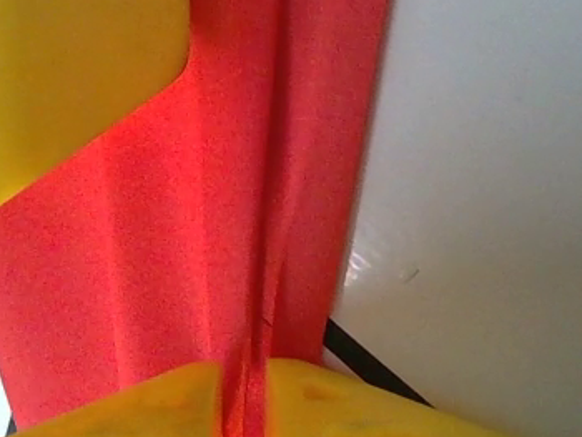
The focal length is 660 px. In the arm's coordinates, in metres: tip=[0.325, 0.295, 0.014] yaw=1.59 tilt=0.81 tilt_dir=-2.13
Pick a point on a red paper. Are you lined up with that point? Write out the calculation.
Red paper: at (183, 241)
Going straight down, the gripper lands at: (249, 392)
Gap right in the image ≈ -0.014 m
Gap up in the image ≈ 0.020 m
Image right, in the arm's axes = (cos(yaw), sin(yaw)) = (cos(1.59), sin(1.59)) = (-0.019, 1.000)
Image up, in the arm's axes = (-sin(yaw), cos(yaw)) = (-1.000, -0.019)
Move = gap right × image right + gap up × image up = -0.014 × (-0.019, 1.000) + 0.020 × (-1.000, -0.019) = (-0.020, -0.014) m
Goal = tip + move = (0.325, 0.295) + (-0.020, -0.014) = (0.305, 0.281) m
Distance to move = √((-0.020)² + (-0.014)²) = 0.024 m
Lined up (within 0.02 m)? 0.024 ≥ 0.02, so no
